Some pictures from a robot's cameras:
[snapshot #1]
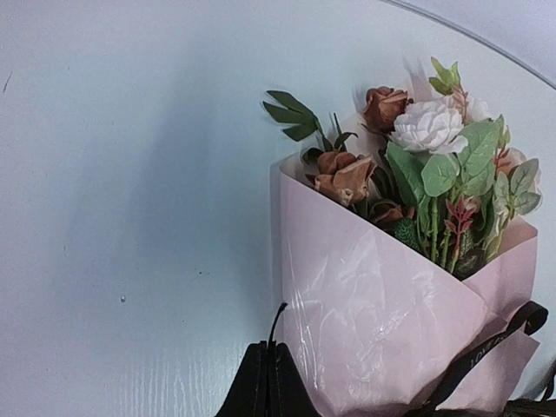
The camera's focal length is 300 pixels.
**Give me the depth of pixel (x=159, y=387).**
about 177 mm

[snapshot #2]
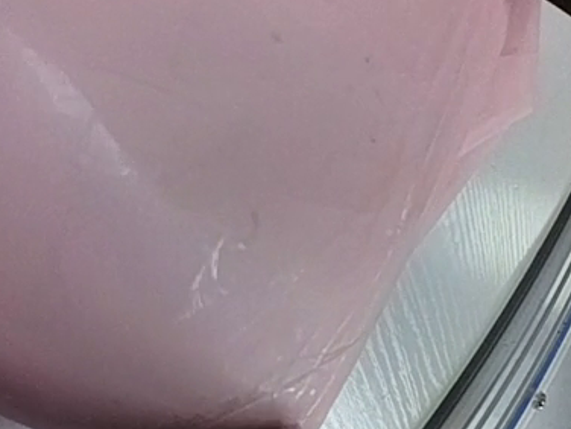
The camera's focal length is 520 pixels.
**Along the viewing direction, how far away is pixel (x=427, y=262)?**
about 161 mm

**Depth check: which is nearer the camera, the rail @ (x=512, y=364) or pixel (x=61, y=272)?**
pixel (x=61, y=272)

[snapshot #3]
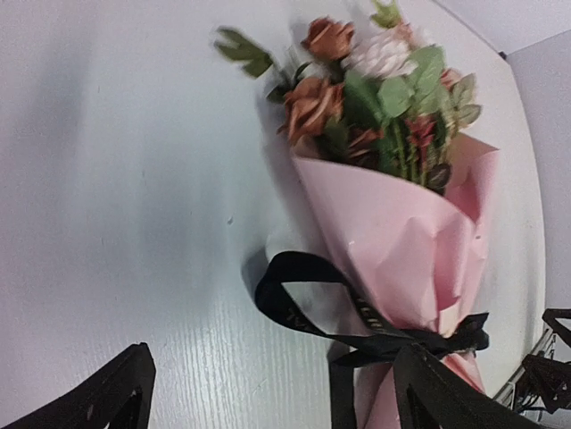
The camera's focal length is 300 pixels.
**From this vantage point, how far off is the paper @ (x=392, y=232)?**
about 195 mm

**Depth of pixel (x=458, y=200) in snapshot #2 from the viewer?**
about 167 mm

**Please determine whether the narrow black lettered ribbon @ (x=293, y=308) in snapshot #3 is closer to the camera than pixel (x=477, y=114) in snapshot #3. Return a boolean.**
true

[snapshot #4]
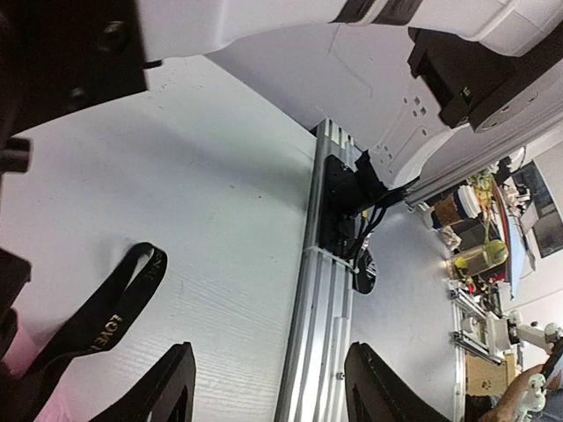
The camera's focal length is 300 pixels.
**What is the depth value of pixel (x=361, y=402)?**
about 79 mm

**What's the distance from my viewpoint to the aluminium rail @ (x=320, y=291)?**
about 398 mm

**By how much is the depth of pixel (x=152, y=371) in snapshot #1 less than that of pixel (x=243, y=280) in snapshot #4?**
167 mm

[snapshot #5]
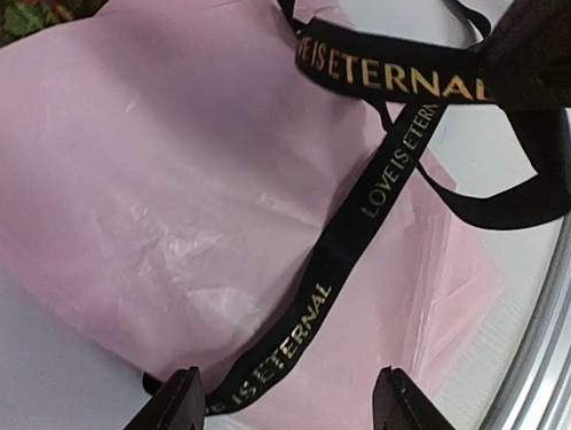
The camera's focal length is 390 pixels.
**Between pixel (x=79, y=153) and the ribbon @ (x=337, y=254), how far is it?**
about 141 mm

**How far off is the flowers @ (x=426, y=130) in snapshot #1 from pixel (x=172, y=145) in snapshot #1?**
about 190 mm

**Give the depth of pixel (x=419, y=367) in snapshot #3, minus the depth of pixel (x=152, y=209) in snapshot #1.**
-127 mm

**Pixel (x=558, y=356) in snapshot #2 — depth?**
about 273 mm

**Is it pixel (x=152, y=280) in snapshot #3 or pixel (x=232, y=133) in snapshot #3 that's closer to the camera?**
pixel (x=152, y=280) in snapshot #3

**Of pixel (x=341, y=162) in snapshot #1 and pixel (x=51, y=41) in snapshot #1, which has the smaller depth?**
pixel (x=341, y=162) in snapshot #1

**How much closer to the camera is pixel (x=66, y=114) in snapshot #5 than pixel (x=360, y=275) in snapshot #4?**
298 mm

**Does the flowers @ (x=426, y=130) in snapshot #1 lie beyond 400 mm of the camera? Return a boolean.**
false

